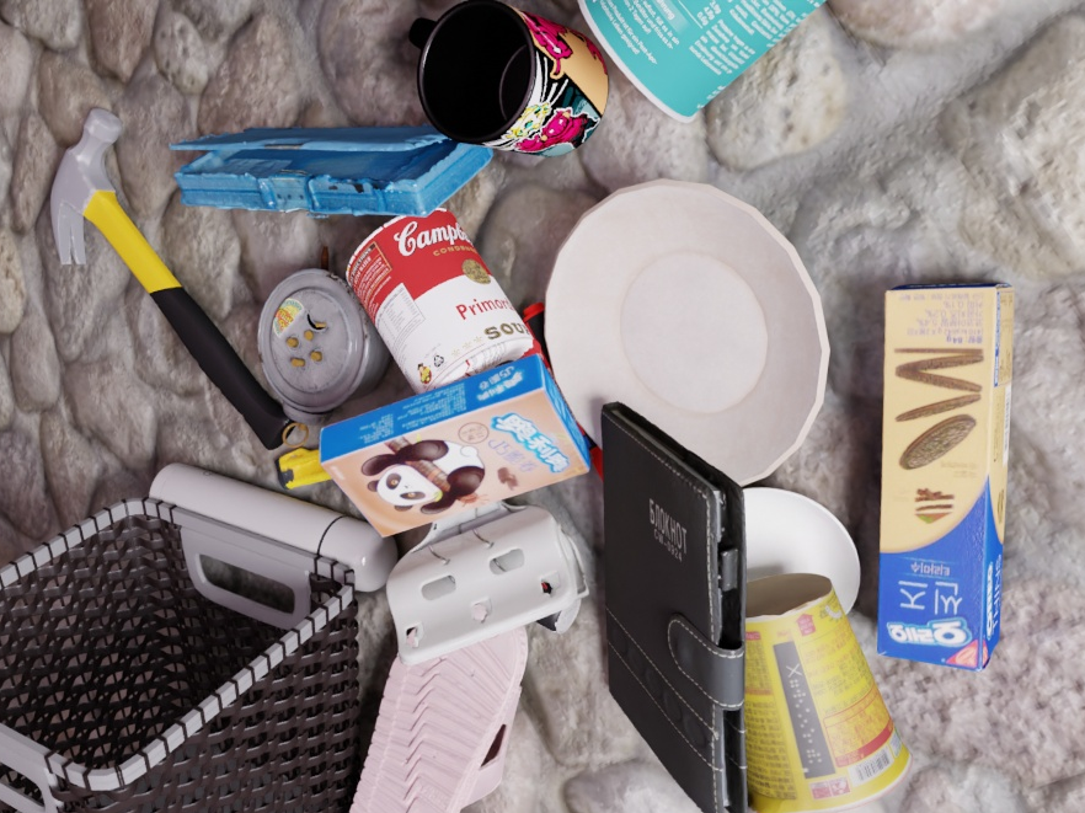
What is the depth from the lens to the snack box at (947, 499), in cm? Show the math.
Opposite edges: (951, 284), (939, 663)
Real span parallel to the image plane ≈ 20.7 cm
Span in pixels = √((951 - 939)² + (663 - 284)²) = 379 px
Focal length ≈ 1130 px
Distance from the camera = focal length × real span / span in pixels = 1130 × 20.7 / 379 = 61.7 cm
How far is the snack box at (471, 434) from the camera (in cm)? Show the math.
Opposite edges: (338, 487), (570, 410)
Real span parallel to the image plane ≈ 15.5 cm
Span in pixels = √((570 - 338)² + (487 - 410)²) = 244 px
Distance from the camera = focal length × real span / span in pixels = 1130 × 15.5 / 244 = 71.8 cm
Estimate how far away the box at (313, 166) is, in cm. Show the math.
Opposite edges: (178, 170), (480, 170)
Real span parallel to the image plane ≈ 21.0 cm
Span in pixels = 480 - 178 = 302 px
Distance from the camera = focal length × real span / span in pixels = 1130 × 21.0 / 302 = 78.6 cm
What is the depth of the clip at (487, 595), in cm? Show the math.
Opposite edges: (388, 604), (582, 562)
Real span parallel to the image plane ≈ 13.4 cm
Span in pixels = √((582 - 388)² + (604 - 562)²) = 198 px
Distance from the camera = focal length × real span / span in pixels = 1130 × 13.4 / 198 = 76.5 cm
